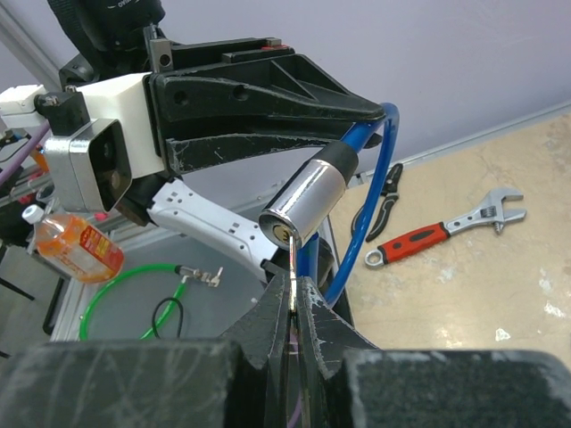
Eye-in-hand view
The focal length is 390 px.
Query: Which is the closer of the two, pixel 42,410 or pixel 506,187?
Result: pixel 42,410
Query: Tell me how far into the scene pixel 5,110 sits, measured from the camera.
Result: 19.3 cm
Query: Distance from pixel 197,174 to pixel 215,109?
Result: 56.4 cm
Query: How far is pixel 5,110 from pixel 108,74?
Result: 10.4 cm
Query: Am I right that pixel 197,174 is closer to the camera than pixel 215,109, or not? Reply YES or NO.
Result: NO
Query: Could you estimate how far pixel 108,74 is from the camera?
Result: 28.4 cm
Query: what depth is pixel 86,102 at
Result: 20.6 cm
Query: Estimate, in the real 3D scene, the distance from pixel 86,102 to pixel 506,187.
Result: 58.4 cm
